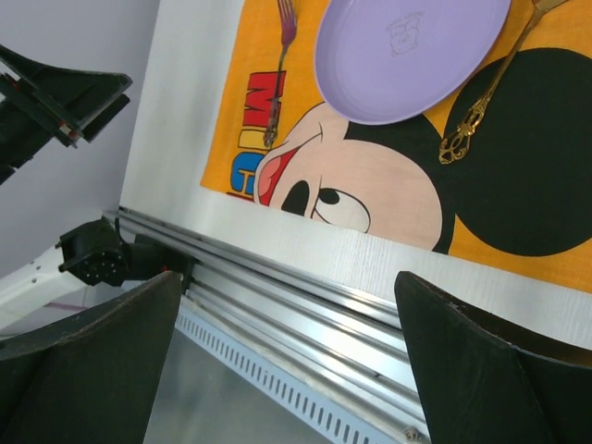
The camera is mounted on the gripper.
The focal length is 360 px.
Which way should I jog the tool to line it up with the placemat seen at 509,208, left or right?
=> right
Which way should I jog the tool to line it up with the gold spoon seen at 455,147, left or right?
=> right
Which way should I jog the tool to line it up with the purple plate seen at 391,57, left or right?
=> right
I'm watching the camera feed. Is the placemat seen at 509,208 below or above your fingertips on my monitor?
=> above
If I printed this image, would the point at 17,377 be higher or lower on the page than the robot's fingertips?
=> lower
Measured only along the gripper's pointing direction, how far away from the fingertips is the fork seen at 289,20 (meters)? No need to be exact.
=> 0.44 m
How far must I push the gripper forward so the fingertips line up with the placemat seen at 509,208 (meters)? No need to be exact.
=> 0.11 m
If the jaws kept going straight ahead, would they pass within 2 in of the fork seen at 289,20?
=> no
